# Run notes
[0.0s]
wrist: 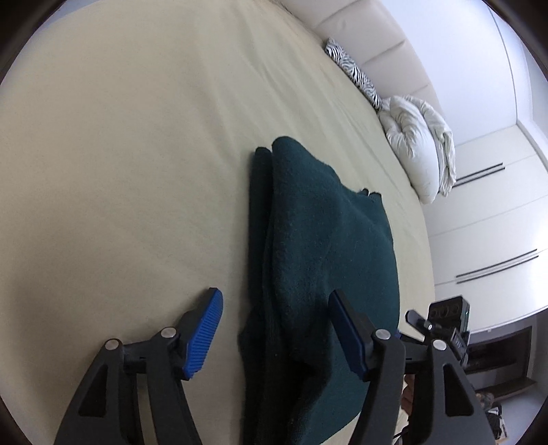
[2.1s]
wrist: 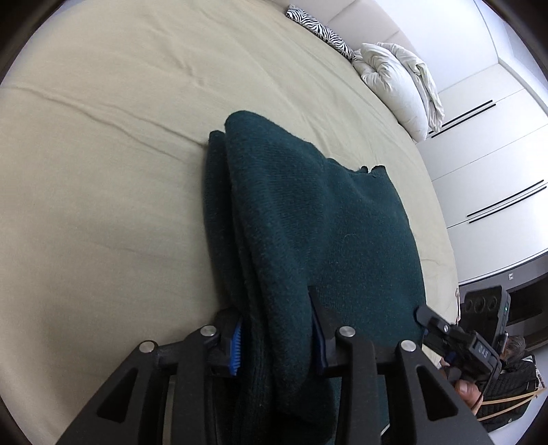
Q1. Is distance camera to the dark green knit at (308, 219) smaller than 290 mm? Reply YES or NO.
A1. YES

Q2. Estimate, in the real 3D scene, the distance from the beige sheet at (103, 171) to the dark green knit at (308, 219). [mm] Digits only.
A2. 120

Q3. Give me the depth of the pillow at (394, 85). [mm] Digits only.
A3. 754

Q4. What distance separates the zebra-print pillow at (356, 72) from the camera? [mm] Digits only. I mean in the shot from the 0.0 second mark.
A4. 913

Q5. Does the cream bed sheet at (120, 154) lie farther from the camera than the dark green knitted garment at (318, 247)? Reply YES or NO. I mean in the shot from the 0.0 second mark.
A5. NO

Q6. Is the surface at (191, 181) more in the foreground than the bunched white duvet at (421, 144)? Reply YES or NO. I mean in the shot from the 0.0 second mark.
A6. YES

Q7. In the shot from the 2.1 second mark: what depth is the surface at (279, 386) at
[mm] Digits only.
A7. 73

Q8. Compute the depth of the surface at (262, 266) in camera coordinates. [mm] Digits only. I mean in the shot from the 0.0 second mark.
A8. 143

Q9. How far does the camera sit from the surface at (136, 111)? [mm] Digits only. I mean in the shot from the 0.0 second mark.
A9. 100

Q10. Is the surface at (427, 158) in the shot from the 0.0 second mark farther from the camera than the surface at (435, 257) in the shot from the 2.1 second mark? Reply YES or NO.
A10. YES

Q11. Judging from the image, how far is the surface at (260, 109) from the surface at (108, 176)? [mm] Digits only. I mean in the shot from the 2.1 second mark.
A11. 154

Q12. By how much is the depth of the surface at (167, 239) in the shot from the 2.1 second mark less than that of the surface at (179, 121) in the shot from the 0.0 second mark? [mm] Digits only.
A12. 24

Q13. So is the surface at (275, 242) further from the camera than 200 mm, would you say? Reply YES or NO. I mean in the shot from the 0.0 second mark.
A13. NO

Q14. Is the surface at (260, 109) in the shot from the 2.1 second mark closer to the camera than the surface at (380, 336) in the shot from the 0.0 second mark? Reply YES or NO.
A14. NO

